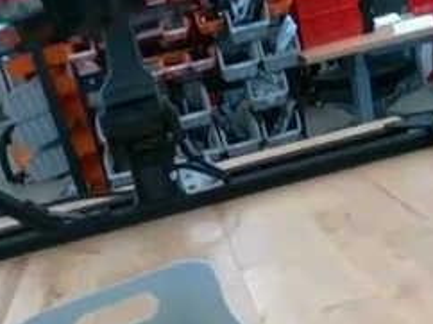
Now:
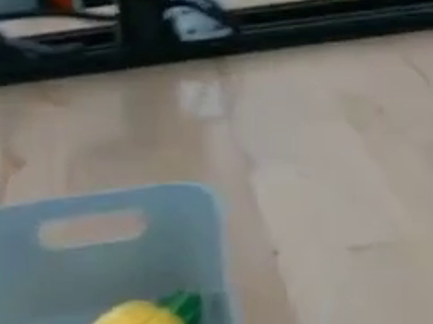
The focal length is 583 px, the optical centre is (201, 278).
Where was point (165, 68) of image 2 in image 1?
[175, 217]
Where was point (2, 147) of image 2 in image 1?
[47, 287]
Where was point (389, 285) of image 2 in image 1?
out of view
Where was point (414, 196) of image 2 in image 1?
[374, 266]
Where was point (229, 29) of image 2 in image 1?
[223, 181]
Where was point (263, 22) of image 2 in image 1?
[251, 174]
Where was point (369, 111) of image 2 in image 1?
[338, 219]
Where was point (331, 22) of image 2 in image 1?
[304, 164]
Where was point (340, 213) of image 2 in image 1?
[315, 287]
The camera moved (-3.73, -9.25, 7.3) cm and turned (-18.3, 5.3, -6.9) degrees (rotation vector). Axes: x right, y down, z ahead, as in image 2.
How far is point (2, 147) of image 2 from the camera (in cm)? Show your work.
Match in image 1: (47, 287)
Lens distortion: small
Corrected for the turn = (47, 287) rotated by (18.3, -5.3, 6.9) degrees = (-11, 68)
Shift in y = 68 - 147 = -79 px
Pixels from centre = 68 - 278 = -210 px
Depth = (focal length · move down - pixels from centre · move ahead) / shift = (583 · (-9.25) - (-210) · 7.3) / (-79) = (-5392.75 - (-1533)) / (-79) = -3859.75 / (-79) = 48.9 cm
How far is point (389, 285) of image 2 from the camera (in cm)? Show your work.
Match in image 1: out of view, so can't triangulate
Depth ≈ 34.5 cm
